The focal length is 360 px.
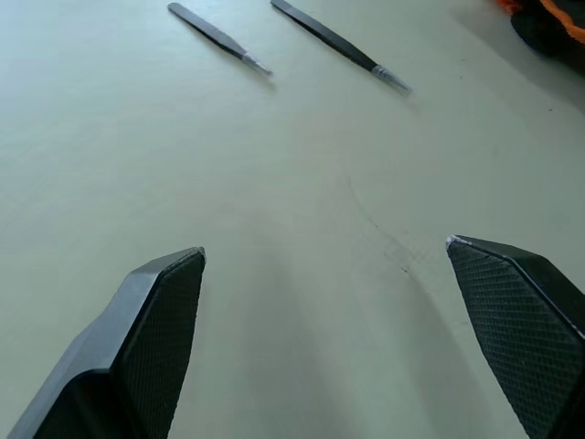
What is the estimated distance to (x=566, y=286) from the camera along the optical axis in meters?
0.067

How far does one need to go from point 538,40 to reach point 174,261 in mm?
227

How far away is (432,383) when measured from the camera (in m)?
0.103

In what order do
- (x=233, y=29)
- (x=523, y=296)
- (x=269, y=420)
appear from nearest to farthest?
1. (x=523, y=296)
2. (x=269, y=420)
3. (x=233, y=29)

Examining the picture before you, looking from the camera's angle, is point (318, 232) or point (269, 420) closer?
point (269, 420)

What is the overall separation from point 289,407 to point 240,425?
0.56 inches

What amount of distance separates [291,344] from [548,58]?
8.29 inches

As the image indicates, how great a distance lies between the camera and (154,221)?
13.1 centimetres

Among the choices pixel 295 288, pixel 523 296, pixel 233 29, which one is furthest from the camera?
pixel 233 29

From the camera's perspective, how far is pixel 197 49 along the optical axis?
0.199 meters

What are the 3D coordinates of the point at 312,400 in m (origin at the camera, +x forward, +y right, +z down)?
(0.101, 0.005, 0.051)

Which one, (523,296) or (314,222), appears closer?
(523,296)

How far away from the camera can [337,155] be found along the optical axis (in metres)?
0.154

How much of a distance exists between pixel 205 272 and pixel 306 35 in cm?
15.7

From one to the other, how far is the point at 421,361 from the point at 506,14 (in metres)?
0.227

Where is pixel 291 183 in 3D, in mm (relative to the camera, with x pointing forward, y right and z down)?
(143, -1, -14)

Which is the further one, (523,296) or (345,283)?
(345,283)

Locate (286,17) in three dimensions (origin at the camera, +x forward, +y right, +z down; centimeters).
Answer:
(21.9, -0.4, -12.3)

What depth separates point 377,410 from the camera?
0.100 metres

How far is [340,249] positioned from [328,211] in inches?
0.64

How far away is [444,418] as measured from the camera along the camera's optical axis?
9.7 centimetres

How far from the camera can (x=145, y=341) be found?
0.207 ft

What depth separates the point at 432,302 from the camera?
0.387ft
